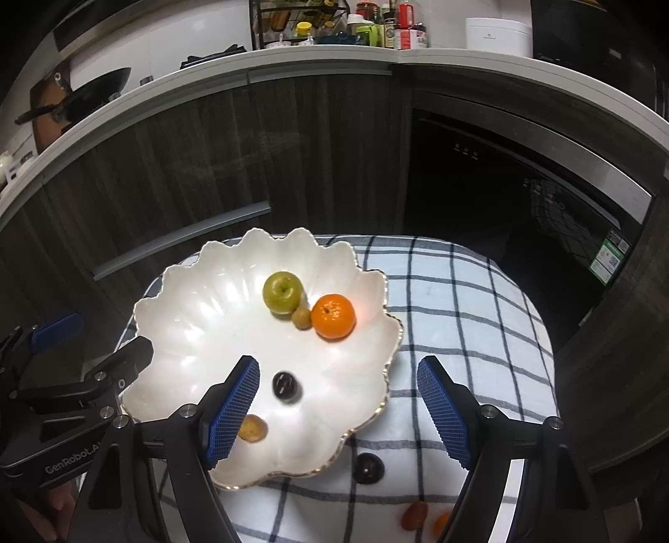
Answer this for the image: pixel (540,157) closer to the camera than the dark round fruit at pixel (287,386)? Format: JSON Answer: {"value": false}
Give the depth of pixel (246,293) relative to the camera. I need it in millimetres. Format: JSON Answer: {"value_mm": 318}
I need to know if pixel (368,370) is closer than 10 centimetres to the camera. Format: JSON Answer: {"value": false}
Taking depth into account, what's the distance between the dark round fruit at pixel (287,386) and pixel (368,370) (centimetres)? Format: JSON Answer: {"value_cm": 7.5}
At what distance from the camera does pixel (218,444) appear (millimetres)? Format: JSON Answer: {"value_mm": 67}
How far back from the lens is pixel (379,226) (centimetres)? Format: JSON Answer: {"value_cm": 83.3}
